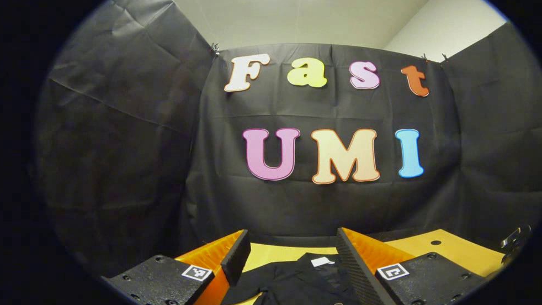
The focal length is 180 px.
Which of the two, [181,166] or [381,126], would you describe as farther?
[181,166]

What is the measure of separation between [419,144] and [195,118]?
4.244 ft

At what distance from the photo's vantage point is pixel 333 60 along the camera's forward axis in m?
0.882

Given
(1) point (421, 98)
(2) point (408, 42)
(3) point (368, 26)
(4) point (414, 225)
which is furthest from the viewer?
(3) point (368, 26)

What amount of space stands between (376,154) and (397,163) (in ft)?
0.425

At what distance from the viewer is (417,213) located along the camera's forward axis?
618 millimetres

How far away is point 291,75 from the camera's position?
36.31 inches

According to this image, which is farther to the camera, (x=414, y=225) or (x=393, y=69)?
(x=393, y=69)

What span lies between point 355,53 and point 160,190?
1.425 metres

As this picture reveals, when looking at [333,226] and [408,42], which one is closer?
[333,226]

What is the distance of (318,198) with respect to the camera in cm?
78.6

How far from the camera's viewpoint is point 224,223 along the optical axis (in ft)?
2.936

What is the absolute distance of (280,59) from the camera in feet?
3.154

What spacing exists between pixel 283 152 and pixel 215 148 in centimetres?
39.3

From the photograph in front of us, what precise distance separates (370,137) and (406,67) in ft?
2.178

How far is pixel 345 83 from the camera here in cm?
84.4

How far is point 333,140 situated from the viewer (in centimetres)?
80.9

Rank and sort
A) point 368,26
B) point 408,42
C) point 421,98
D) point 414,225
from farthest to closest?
point 368,26, point 408,42, point 421,98, point 414,225

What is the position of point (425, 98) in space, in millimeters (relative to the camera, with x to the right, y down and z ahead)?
(913, -366, 693)

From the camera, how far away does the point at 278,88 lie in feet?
3.045

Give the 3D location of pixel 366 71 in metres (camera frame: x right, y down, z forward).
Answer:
(0.557, -0.556, 0.822)

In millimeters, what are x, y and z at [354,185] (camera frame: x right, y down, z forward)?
(390, 182, 750)

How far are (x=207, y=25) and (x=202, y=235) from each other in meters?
2.622
